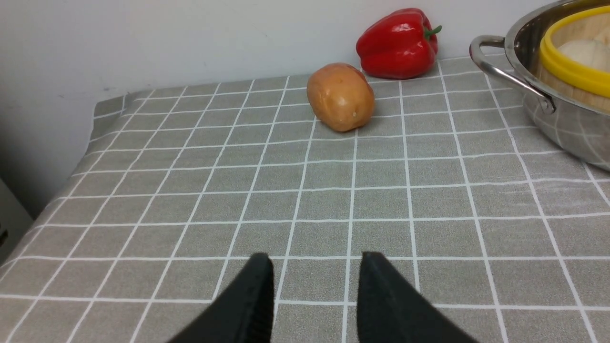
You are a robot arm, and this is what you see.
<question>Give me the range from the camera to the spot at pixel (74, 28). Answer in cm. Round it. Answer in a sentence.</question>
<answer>The z-distance from the camera to the spot at pixel (74, 28) is 50 cm.</answer>
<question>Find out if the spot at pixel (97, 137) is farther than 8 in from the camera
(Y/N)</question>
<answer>Y</answer>
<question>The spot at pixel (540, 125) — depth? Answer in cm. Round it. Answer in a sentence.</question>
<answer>The spot at pixel (540, 125) has a depth from the camera of 35 cm.</answer>
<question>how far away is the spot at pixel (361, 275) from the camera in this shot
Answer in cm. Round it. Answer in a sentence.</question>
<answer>The distance from the camera to the spot at pixel (361, 275) is 11 cm.</answer>
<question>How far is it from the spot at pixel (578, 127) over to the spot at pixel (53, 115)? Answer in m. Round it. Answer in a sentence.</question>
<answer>As the crow flies, the spot at pixel (578, 127) to the spot at pixel (53, 115) is 0.60 m.</answer>
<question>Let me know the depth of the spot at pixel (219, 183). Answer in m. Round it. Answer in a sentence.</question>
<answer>In camera coordinates, the spot at pixel (219, 183) has a depth of 0.38 m.</answer>
